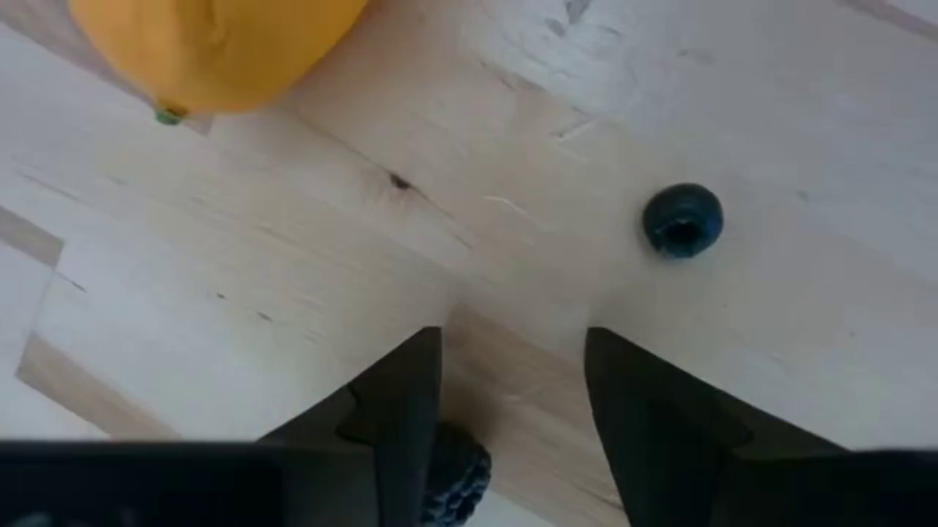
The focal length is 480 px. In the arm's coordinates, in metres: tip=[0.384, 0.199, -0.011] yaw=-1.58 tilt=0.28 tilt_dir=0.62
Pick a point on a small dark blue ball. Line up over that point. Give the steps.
Small dark blue ball: at (682, 218)
Where the gripper would land: (516, 345)
Gap right in the picture ~ 0.033 m
Gap up in the picture ~ 0.029 m
Picture right, in the arm's axes = (cos(yaw), sin(yaw)) = (cos(-1.58), sin(-1.58)) = (-0.009, -1.000)
Picture up, in the arm's axes = (-sin(yaw), cos(yaw)) = (1.000, -0.009)
Move = gap right * picture right + gap up * picture up = 0.033 * (-0.009, -1.000) + 0.029 * (1.000, -0.009) = (0.029, -0.033) m
New position = tip + move = (0.384, 0.199) + (0.029, -0.033) = (0.413, 0.166) m
Length of the move = sqrt(0.029**2 + (-0.033)**2) = 0.044 m
Lined up before moving (within 0.02 m)? 0.044 >= 0.02, so no
